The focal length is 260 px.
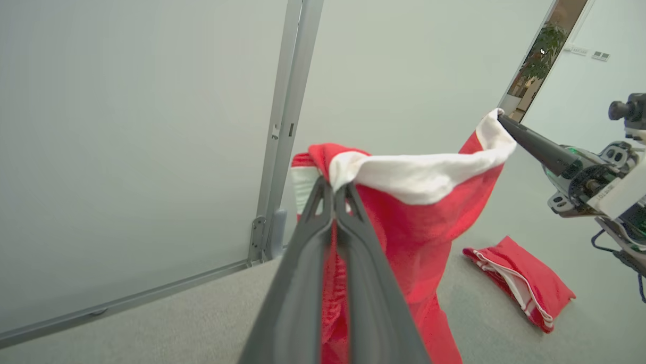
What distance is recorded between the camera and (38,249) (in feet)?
1.420

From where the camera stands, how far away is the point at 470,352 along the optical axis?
382 millimetres

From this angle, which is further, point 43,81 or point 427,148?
point 427,148

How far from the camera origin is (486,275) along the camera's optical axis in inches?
21.68

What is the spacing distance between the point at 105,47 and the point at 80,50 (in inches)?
1.20

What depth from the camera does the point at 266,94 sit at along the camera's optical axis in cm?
51.1

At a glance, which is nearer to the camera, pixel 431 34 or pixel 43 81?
pixel 43 81

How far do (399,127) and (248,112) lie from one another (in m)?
0.497

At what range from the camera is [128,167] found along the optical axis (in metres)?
0.445

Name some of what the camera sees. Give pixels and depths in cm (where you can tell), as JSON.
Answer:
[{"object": "garment", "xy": [422, 215]}, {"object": "metal post", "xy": [290, 120], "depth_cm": 58.3}]

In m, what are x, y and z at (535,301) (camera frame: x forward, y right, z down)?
(0.457, 0.381, 0.214)

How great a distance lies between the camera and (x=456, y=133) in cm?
101.2

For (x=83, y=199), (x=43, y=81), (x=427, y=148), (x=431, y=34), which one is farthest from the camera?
(x=427, y=148)

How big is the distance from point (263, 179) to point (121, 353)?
0.408 m

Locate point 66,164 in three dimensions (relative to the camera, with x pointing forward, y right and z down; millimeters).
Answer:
(391, -406, -28)

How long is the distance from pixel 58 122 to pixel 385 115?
27.60 inches

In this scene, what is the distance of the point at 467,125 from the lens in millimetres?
1032

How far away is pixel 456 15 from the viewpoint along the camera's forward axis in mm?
689
